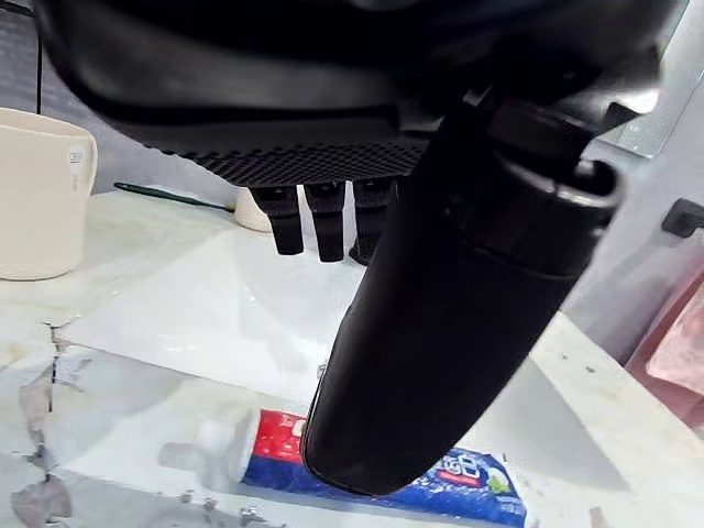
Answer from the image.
Compute the depth of the spot at pixel (674, 375) in camera coordinates. 672mm
distance from camera to the spot at pixel (35, 415)? 173mm
From this vantage point, how far off is the spot at pixel (65, 100)? 520mm
